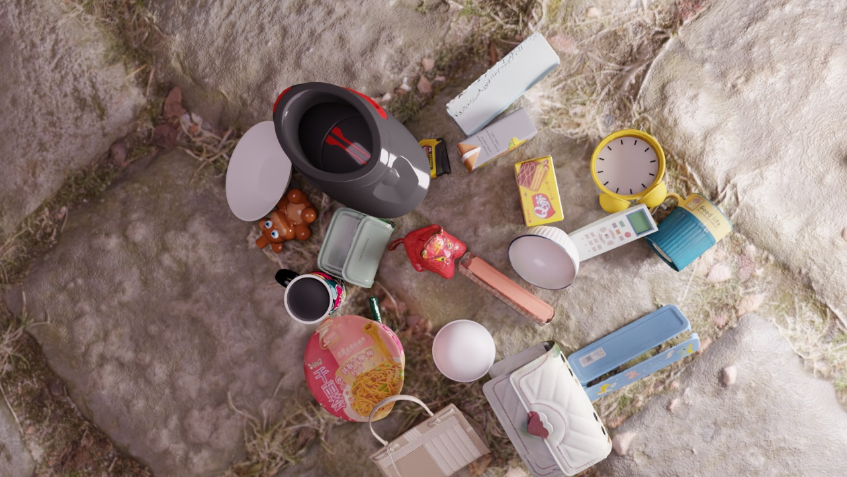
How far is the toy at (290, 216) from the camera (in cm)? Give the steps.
Edge pixels: (307, 196), (258, 247)
Physical size ~ 12.3 cm
Size in the image = sqrt((307 - 258)**2 + (247 - 196)**2) = 71 px
Focal length ~ 610 px
Distance from the camera = focal length * physical size / size in the image = 610 * 12.3 / 71 = 105.7 cm
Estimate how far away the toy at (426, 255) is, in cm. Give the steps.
Edge pixels: (396, 238), (450, 278)
Physical size ~ 11.2 cm
Size in the image = sqrt((450 - 396)**2 + (278 - 238)**2) = 67 px
Distance from the camera = focal length * physical size / size in the image = 610 * 11.2 / 67 = 102.0 cm
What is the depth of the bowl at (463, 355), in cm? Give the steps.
Edge pixels: (432, 351), (495, 351)
Physical size ~ 10.9 cm
Size in the image = 495 - 432 = 63 px
Distance from the camera = focal length * physical size / size in the image = 610 * 10.9 / 63 = 105.5 cm
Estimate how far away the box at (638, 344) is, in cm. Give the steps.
Edge pixels: (578, 380), (690, 324)
Physical size ~ 21.0 cm
Size in the image = sqrt((690 - 578)**2 + (380 - 324)**2) = 125 px
Distance from the camera = focal length * physical size / size in the image = 610 * 21.0 / 125 = 102.5 cm
